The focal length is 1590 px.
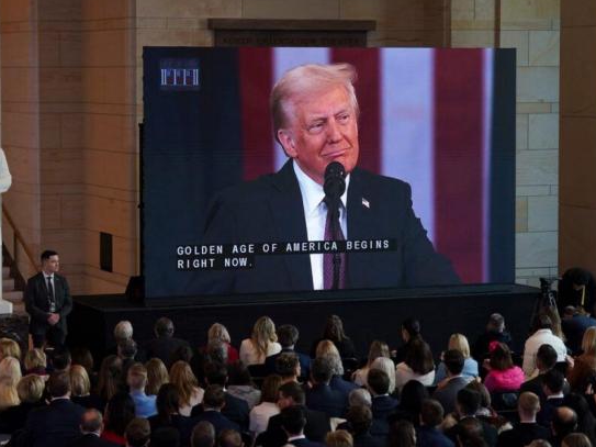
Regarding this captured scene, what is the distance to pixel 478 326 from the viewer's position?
19297 mm

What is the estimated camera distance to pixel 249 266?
60.4 feet

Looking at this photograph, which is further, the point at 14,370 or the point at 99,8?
the point at 99,8

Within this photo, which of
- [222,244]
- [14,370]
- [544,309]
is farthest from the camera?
[222,244]

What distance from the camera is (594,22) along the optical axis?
20089mm

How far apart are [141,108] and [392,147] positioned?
5.09 metres

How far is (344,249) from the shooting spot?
61.4 feet

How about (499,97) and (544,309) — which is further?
(499,97)

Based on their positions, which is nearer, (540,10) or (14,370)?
(14,370)

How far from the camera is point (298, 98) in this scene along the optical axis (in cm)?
1826

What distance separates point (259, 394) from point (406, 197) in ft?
21.6

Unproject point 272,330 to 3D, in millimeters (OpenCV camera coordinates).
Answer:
(-235, 992, 14805)

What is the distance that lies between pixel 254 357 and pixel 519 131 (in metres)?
10.3

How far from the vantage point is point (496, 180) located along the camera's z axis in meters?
19.4

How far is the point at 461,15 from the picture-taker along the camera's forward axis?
23.6 metres

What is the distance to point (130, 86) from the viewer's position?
22570 mm

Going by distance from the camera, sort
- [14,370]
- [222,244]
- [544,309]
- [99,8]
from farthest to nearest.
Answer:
1. [99,8]
2. [222,244]
3. [544,309]
4. [14,370]

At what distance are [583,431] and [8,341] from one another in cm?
512

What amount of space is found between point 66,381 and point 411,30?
44.9 feet

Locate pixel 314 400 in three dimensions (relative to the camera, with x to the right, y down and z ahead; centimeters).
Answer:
(13, 137, 1235)

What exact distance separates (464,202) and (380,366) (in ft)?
23.2

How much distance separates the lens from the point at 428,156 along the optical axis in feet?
62.3

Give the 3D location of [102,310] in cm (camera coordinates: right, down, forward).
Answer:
(-217, 96, 1765)
